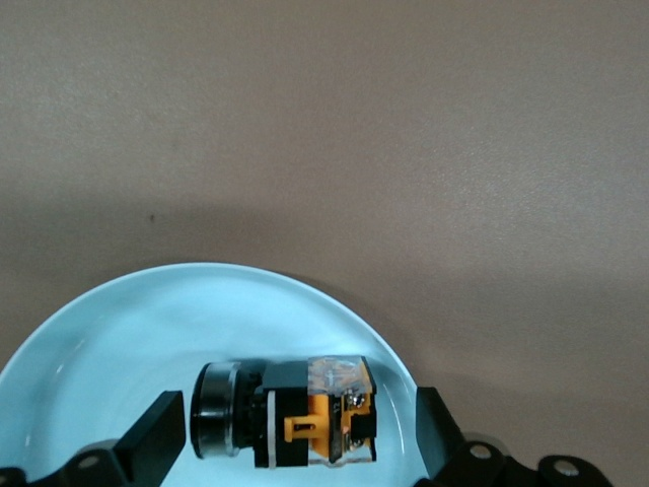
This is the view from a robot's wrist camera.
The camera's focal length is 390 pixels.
nearest to the jaws — the orange switch @ (x=289, y=411) or the light blue plate @ (x=123, y=336)? Reply in plain English.
=> The nearer one: the orange switch.
